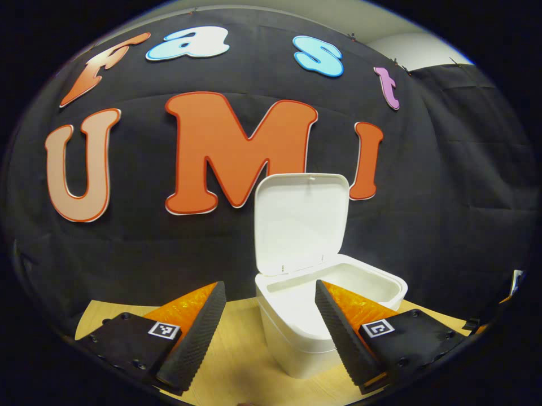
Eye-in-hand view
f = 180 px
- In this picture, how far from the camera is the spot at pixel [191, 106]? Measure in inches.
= 12.2
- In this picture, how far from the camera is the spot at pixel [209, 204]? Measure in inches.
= 15.1
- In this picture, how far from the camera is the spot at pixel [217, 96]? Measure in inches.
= 12.7
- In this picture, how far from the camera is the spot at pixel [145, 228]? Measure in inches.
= 13.8
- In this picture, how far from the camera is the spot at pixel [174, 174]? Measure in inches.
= 13.5
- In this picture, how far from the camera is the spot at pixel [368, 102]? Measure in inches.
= 18.5
